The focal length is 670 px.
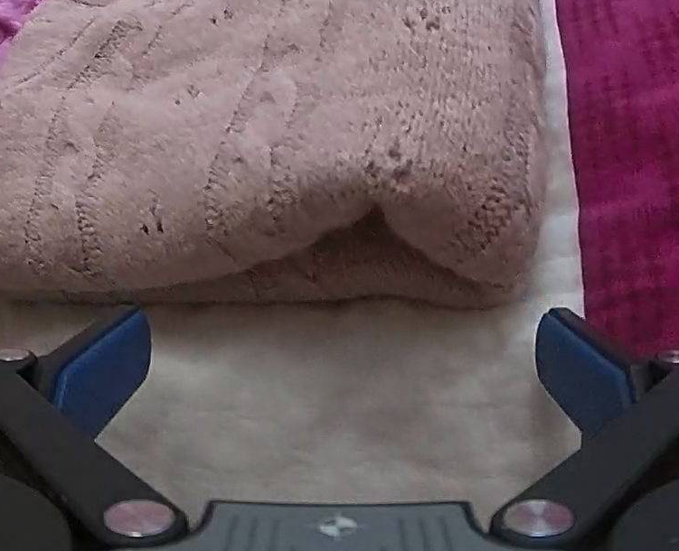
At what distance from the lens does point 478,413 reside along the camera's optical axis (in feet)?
0.553

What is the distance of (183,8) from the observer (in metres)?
0.255

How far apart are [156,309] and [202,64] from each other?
8.4 centimetres

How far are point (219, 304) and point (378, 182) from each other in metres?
0.082

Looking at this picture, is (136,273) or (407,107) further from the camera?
(136,273)

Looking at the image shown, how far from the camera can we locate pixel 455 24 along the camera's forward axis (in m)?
0.168

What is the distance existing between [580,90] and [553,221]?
5.0 cm

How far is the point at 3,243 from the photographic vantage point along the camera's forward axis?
199 millimetres

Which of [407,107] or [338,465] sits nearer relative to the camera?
[407,107]

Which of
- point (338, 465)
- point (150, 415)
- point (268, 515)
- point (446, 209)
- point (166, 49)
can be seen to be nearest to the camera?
point (268, 515)

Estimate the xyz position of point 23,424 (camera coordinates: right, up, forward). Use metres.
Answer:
(-0.038, -0.019, 0.074)

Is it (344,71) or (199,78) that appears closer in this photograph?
(344,71)

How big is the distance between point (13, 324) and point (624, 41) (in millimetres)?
242

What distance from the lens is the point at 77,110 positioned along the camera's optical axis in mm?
222

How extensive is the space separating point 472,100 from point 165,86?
11.5cm

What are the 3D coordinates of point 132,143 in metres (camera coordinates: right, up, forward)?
(-0.065, 0.040, 0.201)

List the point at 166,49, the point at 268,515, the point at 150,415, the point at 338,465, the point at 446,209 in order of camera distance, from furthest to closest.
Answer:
the point at 166,49, the point at 150,415, the point at 338,465, the point at 446,209, the point at 268,515

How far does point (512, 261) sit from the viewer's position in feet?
0.536

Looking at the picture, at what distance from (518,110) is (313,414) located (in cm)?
9.6

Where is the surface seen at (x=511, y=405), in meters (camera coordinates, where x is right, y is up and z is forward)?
(0.043, -0.034, 0.167)

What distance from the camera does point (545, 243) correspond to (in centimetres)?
18.1

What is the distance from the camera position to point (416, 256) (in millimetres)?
171

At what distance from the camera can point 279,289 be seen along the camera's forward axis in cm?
19.1
